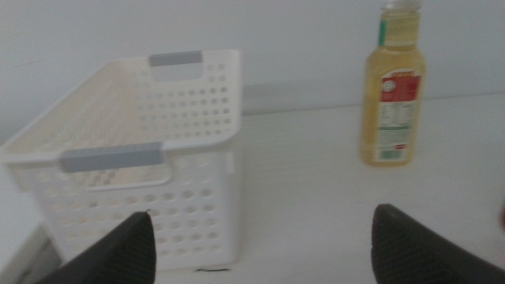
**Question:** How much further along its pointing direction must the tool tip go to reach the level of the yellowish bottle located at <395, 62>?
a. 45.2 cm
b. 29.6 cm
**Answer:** b.

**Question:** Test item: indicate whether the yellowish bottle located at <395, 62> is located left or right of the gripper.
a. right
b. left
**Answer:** a.

